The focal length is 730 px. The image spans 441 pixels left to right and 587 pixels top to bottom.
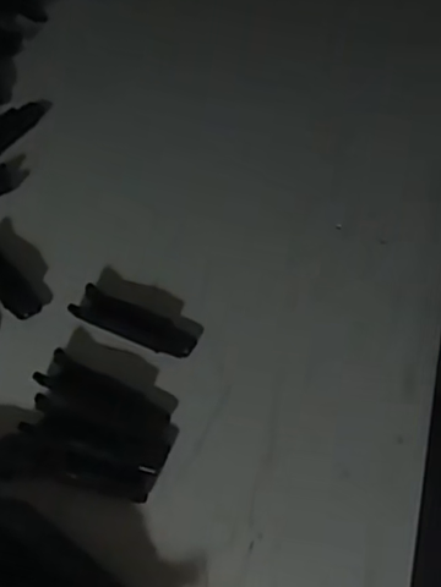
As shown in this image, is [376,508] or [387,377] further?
[387,377]

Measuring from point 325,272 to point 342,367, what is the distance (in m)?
0.063

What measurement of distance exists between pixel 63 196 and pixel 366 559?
266mm

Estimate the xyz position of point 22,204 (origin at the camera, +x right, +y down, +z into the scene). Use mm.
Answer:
(-114, -51, 428)

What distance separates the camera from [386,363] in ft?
1.155

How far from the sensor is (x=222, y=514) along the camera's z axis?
30.0cm

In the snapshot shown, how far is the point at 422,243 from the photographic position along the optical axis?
0.406 metres

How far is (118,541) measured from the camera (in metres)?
0.290

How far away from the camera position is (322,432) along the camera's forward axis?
0.327 metres

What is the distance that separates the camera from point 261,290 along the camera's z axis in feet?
1.258

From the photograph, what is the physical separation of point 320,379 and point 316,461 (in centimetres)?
4.6

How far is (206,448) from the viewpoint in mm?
319

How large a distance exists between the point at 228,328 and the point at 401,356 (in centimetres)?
8.5

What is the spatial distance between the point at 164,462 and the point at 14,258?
151 mm

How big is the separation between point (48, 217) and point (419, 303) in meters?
0.211

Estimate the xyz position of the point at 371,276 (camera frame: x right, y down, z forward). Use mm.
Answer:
(81, -9, 392)

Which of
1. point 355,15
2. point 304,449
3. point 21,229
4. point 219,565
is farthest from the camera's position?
point 355,15

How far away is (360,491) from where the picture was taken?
30.8 cm

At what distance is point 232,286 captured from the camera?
15.13 inches

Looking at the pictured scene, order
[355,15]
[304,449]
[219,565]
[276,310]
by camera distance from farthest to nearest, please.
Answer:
[355,15] > [276,310] > [304,449] > [219,565]

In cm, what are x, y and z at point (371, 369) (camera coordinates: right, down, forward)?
(7.3, 3.7, 35.1)

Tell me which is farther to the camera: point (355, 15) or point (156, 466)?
point (355, 15)

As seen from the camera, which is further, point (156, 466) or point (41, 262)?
point (41, 262)
